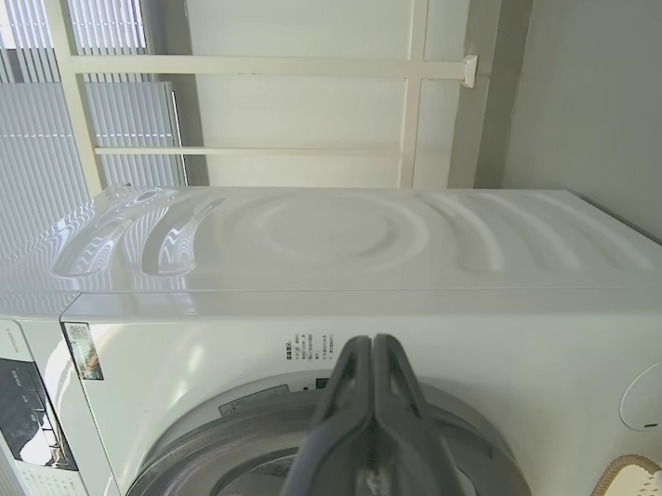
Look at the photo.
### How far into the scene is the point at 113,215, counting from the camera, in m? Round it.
~0.60m

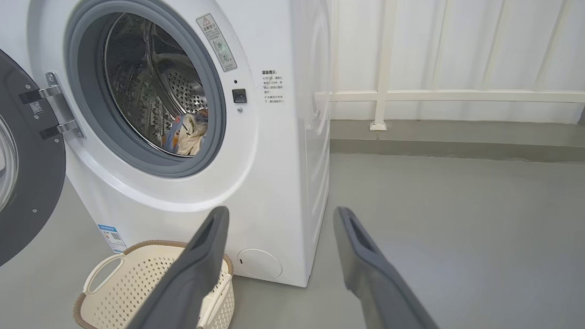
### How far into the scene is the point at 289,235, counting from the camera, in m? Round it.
~0.51m

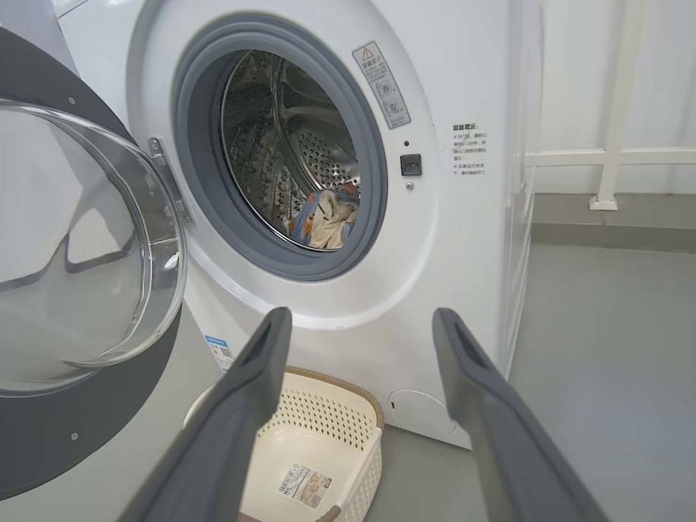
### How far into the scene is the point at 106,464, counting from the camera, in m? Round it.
~0.65m

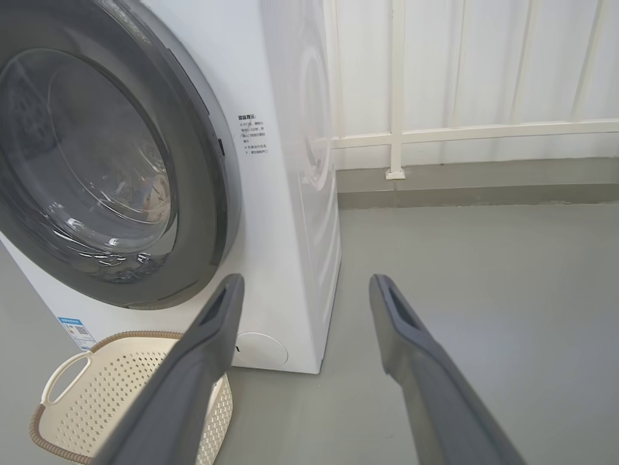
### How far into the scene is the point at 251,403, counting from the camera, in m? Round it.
~0.56m

